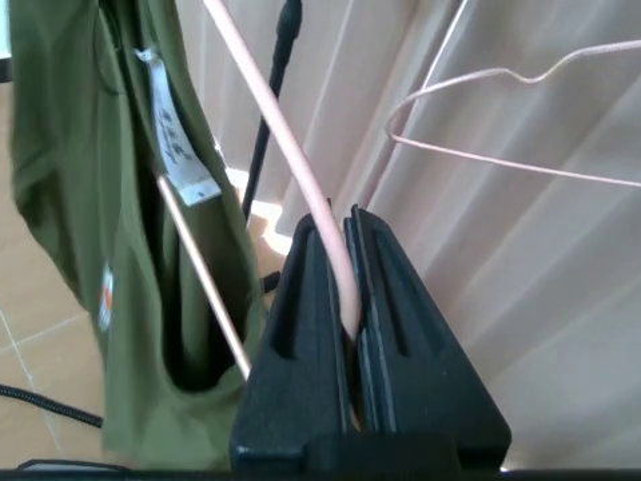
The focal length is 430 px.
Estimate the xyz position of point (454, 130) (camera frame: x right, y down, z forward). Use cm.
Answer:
(24.3, -19.9, 78.6)

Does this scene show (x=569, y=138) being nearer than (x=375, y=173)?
Yes

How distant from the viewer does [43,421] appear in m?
1.026

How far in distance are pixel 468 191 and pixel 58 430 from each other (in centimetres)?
108.9

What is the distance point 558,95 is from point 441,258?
39.1 cm

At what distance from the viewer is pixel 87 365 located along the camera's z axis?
1.121 meters

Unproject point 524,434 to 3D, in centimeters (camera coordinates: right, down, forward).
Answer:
(44.4, 42.4, 94.2)

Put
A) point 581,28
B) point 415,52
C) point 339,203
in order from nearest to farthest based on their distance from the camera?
point 581,28 → point 415,52 → point 339,203

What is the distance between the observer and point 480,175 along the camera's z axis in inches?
30.71

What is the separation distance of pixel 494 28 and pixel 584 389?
2.111 feet

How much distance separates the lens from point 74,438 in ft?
3.340

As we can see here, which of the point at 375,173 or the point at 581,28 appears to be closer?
the point at 581,28

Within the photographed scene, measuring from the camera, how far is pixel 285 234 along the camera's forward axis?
1.335 m

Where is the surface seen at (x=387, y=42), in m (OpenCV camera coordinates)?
(0.128, -0.375, 0.816)

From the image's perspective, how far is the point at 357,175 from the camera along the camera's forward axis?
1012 millimetres

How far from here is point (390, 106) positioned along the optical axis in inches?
34.04

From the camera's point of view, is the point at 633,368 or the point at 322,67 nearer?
the point at 633,368

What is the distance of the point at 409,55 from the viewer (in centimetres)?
79.6

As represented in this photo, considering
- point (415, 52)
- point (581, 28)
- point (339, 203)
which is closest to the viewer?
point (581, 28)

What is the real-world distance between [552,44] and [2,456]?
4.500ft

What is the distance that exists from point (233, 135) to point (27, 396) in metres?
0.919

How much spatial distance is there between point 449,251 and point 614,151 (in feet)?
1.174

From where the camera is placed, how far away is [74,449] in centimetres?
100.6
